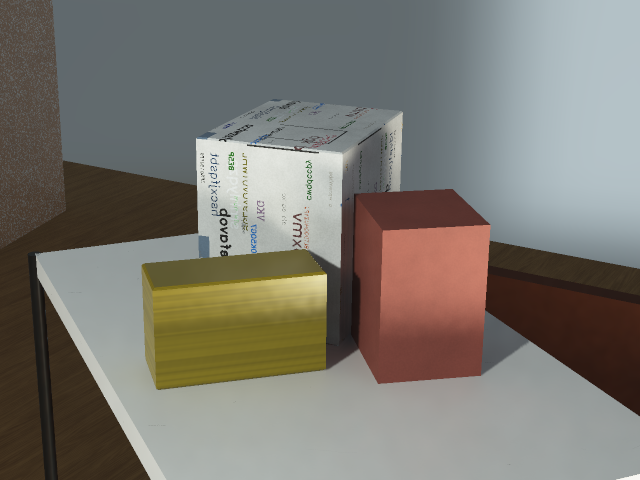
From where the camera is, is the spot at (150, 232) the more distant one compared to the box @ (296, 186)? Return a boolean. true
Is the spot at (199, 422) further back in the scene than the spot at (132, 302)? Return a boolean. false
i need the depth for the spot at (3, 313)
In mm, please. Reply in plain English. Around 4573 mm.
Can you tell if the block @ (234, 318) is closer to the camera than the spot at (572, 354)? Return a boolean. true
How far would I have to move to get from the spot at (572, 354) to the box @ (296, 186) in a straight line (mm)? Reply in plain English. It's about 516 mm.
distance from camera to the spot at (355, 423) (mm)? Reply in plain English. Depth: 491 mm.
